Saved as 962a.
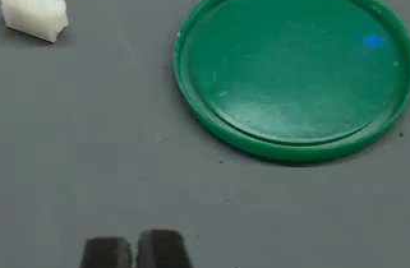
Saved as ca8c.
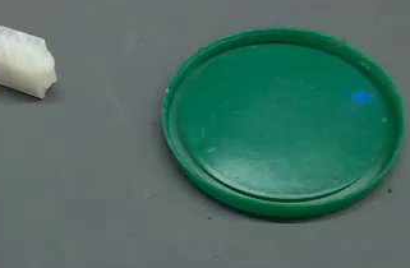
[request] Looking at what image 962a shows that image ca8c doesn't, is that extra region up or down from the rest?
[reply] down
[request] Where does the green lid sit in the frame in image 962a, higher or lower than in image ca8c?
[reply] higher
